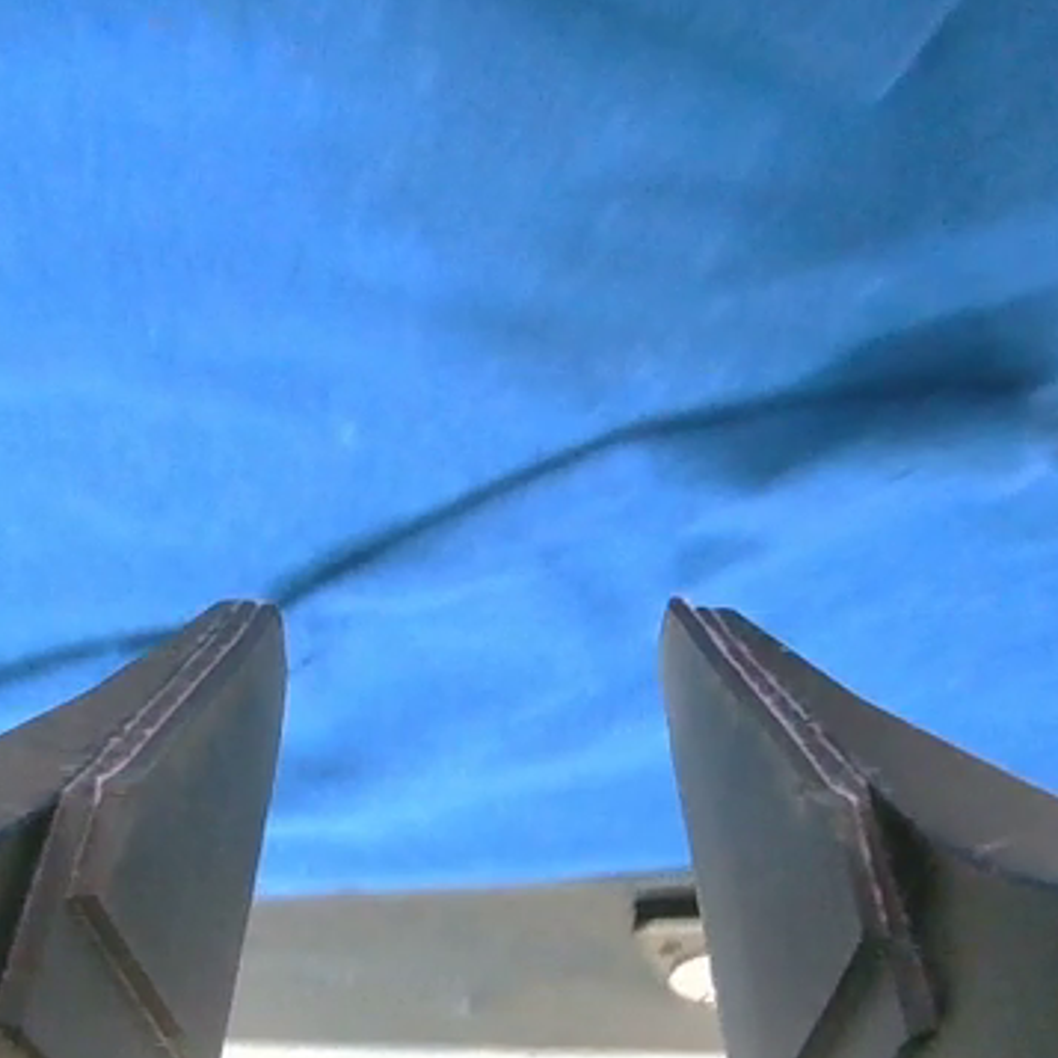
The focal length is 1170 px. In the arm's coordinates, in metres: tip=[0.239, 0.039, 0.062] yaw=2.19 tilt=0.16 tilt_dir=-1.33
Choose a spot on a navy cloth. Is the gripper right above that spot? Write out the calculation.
Navy cloth: pixel (463, 208)
Where the gripper would land: (510, 322)
Error right in the picture ≈ -0.008 m
Error up in the picture ≈ 0.020 m
Picture right, in the arm's axes = (cos(yaw), sin(yaw)) = (cos(2.19), sin(2.19)) = (-0.580, 0.814)
Picture up, in the arm's axes = (-sin(yaw), cos(yaw)) = (-0.814, -0.580)
Move = error right · picture right + error up · picture up = -0.008 · (-0.580, 0.814) + 0.020 · (-0.814, -0.580) = (-0.012, -0.018) m
Target = tip + move = (0.239, 0.039) + (-0.012, -0.018) = (0.227, 0.021) m
Distance to move = √((-0.012)² + (-0.018)²) = 0.022 m
Lined up (within 0.02 m)? 0.022 ≥ 0.02, so no
